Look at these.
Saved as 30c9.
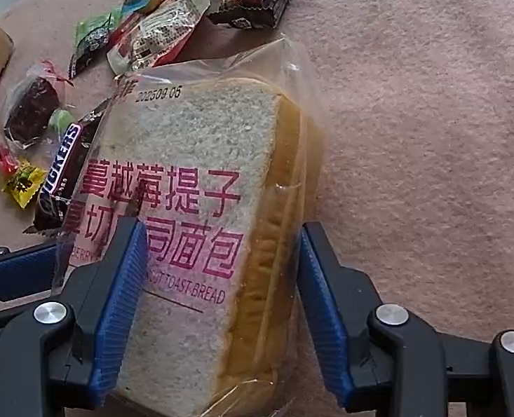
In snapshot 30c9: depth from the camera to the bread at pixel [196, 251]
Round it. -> 11cm
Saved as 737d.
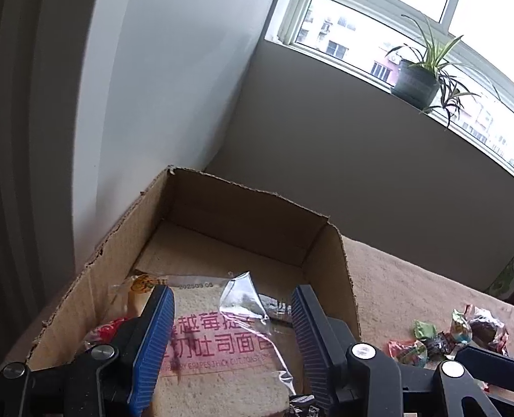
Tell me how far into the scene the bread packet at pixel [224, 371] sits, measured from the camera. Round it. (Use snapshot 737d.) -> 16cm
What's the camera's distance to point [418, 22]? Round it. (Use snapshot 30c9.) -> 16cm
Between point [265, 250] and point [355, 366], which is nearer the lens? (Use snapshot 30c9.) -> Point [355, 366]
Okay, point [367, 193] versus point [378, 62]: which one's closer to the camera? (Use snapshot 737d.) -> Point [367, 193]
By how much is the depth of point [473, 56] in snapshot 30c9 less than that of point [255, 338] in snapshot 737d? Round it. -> 4cm
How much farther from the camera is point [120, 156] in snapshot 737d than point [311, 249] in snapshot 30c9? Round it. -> 14cm
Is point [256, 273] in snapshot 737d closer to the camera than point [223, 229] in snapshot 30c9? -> Nope
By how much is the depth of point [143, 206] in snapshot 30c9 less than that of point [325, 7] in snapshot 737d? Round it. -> 113cm
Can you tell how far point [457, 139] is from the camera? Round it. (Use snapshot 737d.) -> 73cm
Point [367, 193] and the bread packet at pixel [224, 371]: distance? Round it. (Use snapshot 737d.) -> 78cm
